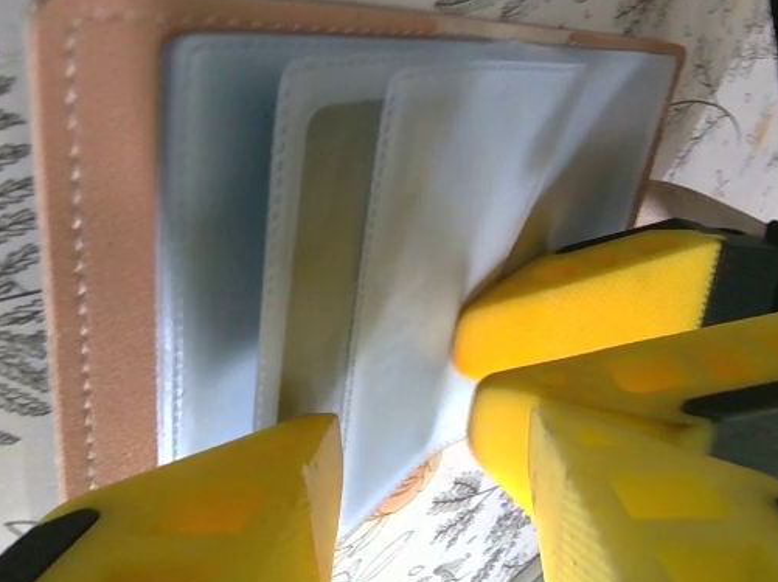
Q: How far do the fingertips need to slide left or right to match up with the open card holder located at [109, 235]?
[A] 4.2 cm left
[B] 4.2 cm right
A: [A] 4.2 cm left
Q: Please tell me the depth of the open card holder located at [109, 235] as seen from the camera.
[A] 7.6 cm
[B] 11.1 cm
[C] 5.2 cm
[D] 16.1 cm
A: [A] 7.6 cm
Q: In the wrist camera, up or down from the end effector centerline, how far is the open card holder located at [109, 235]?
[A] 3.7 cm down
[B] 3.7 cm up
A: [B] 3.7 cm up
